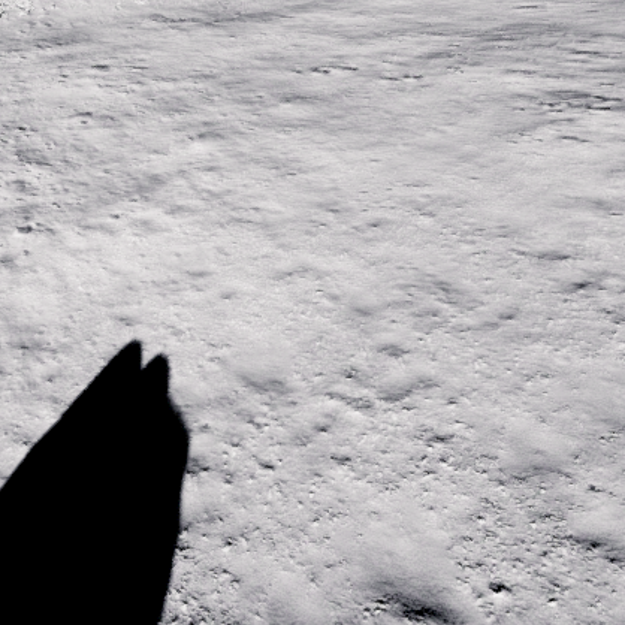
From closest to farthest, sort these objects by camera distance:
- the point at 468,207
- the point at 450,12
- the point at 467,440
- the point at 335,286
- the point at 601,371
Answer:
the point at 467,440 → the point at 601,371 → the point at 335,286 → the point at 468,207 → the point at 450,12

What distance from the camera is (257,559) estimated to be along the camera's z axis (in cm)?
698

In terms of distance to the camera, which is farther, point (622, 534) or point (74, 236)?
point (74, 236)

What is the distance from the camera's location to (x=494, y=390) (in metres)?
8.52

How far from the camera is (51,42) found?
83.4 ft

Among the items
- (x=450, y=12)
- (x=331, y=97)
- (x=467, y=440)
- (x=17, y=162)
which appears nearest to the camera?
(x=467, y=440)

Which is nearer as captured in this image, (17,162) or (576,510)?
(576,510)

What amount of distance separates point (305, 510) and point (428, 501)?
5.81 feet

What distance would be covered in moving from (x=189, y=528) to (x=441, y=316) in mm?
6017

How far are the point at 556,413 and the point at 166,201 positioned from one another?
11.1 m

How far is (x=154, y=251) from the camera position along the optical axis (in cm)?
1239

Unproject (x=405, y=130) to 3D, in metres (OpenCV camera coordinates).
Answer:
(2.95, -5.91, 15.49)

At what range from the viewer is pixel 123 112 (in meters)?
17.9

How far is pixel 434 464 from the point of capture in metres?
7.73

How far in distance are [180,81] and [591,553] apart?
20.9 m

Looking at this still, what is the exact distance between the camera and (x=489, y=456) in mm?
7717

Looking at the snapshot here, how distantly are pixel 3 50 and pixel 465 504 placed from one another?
31.7m

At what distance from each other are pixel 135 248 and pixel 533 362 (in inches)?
381

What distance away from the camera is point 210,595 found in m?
6.68

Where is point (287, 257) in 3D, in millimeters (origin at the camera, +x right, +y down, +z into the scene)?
(-650, -1380, 11742)

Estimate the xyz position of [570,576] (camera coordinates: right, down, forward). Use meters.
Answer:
(3.09, 3.18, 6.54)

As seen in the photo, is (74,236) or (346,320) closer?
(346,320)

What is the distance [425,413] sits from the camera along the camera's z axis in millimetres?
8361
